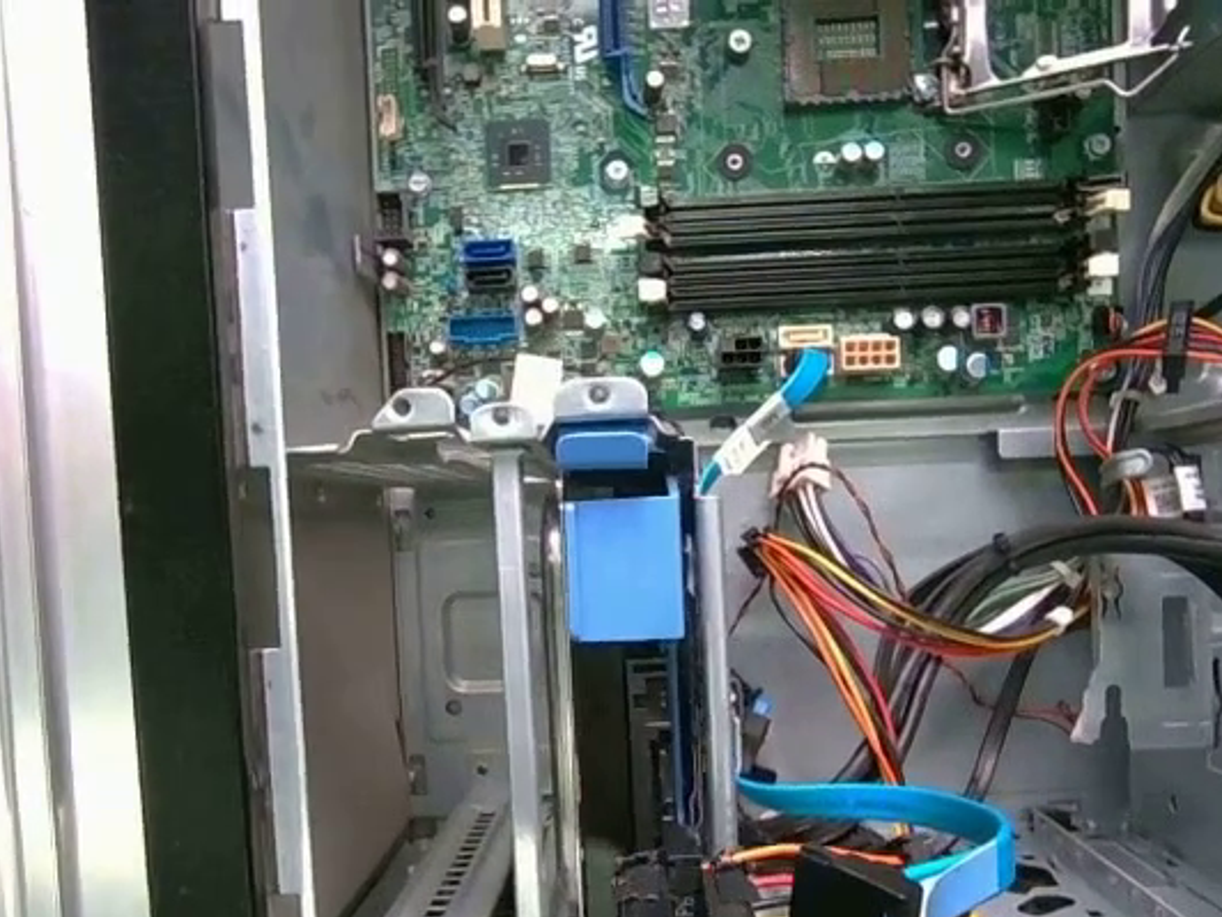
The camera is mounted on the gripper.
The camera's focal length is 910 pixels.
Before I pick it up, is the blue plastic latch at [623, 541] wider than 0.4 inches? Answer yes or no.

yes

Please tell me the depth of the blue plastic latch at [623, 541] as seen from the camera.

That's 6.6 inches.

